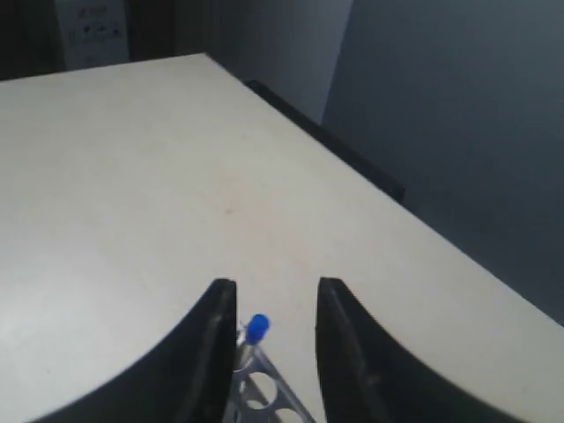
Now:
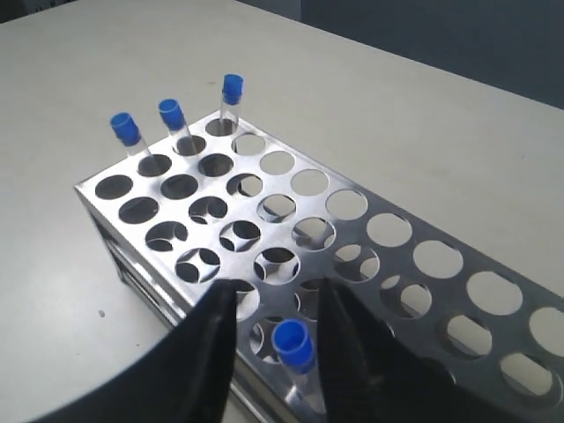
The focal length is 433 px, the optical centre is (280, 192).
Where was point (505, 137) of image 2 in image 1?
[519, 359]
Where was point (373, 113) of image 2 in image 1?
[389, 291]
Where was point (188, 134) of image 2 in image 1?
hidden
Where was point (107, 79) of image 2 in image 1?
[127, 182]
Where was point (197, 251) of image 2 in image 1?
out of view
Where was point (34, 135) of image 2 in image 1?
[40, 244]
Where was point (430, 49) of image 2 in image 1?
[446, 182]
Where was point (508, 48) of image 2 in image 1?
[523, 207]
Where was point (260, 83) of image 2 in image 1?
[281, 222]
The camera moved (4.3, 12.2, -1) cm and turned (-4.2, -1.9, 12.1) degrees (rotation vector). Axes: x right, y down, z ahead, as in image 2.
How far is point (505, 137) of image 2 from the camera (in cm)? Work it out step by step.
In image 1: (519, 359)
Lens distortion: small
Without the rotation = (519, 359) rotated by (4.2, 1.9, -12.1) degrees = (559, 272)
Parallax in y = 272 - 137 = 135 px
Pixels from centre = 272 - 192 = 80 px
Depth = (focal length * move down - pixels from centre * move ahead) / parallax = (433 * 12.2 - 80 * (-1)) / 135 = (5282.6 - (-80)) / 135 = 5362.6 / 135 = 39.7 cm
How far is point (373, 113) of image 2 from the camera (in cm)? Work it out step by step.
In image 1: (389, 291)
Lens distortion: small
Without the rotation = (389, 291) rotated by (4.2, 1.9, -12.1) degrees = (418, 233)
Parallax in y = 233 - 113 = 120 px
Pixels from centre = 233 - 192 = 41 px
Depth = (focal length * move down - pixels from centre * move ahead) / parallax = (433 * 12.2 - 41 * (-1)) / 120 = (5282.6 - (-41)) / 120 = 5323.6 / 120 = 44.4 cm
